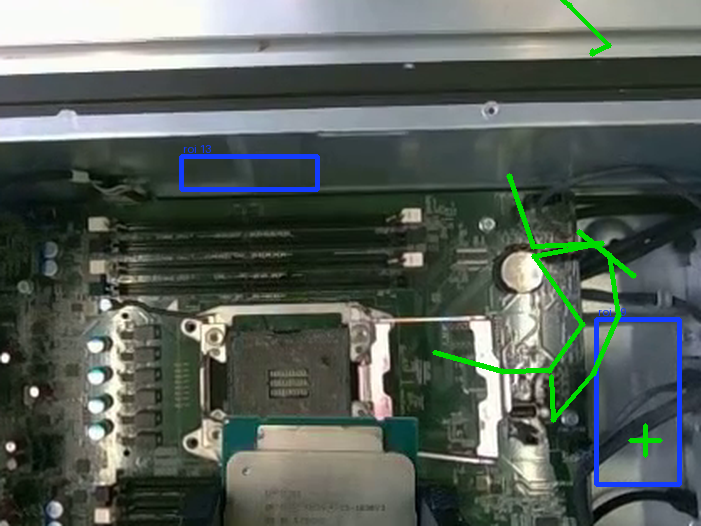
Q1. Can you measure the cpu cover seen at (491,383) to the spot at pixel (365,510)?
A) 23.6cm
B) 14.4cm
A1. B

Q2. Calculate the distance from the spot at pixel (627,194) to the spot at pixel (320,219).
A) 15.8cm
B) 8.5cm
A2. A

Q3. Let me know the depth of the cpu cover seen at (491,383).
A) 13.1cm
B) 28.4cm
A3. B

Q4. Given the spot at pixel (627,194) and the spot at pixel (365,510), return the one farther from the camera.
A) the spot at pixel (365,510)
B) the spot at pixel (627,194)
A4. B

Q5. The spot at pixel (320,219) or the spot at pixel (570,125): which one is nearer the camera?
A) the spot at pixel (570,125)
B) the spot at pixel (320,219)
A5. A

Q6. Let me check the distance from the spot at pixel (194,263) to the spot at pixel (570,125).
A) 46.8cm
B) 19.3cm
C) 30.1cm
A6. B

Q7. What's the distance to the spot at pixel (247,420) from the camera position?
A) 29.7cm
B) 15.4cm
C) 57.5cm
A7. B

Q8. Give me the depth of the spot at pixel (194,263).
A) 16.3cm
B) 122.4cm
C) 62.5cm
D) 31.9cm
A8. D

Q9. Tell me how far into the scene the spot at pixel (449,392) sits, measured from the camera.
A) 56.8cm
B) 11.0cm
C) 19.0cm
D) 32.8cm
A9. D

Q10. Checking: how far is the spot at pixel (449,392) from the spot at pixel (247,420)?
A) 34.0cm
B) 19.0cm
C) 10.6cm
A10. B

